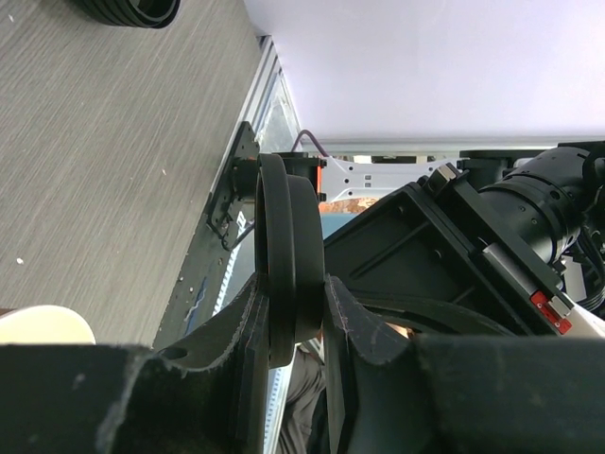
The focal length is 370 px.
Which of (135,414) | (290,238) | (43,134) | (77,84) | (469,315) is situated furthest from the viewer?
(77,84)

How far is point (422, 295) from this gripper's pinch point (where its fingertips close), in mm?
71

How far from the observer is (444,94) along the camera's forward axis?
756 millimetres

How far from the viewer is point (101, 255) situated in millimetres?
349

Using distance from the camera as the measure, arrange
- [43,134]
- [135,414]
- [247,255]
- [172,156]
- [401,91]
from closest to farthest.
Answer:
[135,414]
[43,134]
[172,156]
[247,255]
[401,91]

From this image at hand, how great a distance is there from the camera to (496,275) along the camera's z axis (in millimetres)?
172

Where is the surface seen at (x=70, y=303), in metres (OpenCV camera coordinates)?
(-0.202, 0.064, 0.319)

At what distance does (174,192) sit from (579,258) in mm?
403

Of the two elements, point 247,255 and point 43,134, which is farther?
point 247,255

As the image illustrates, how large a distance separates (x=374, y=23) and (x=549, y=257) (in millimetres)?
588

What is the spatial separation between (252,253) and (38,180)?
0.419 metres

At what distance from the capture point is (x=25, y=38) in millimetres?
270

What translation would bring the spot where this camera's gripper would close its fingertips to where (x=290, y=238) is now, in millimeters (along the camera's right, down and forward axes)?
(-1, -15, -30)

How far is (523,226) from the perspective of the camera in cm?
19.4

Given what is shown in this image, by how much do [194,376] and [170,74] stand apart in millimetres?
456

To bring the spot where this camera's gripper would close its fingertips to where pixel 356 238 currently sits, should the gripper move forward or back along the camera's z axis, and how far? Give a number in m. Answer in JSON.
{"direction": "forward", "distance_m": 0.043}

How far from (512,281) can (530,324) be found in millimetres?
21

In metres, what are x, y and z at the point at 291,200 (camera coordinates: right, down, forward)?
(-0.004, -0.010, 0.129)

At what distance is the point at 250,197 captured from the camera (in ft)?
1.921

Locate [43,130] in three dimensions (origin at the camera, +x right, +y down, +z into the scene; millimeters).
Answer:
(-203, -77, 287)

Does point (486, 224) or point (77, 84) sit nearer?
point (486, 224)

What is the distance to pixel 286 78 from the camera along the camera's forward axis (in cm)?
78.7

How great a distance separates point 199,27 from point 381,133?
0.513 m

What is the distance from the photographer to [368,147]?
0.900 meters

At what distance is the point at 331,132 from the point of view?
90.4 cm

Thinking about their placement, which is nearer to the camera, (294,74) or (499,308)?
(499,308)

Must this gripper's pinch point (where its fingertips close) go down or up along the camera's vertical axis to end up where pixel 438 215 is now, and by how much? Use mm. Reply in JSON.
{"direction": "up", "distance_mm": 25}
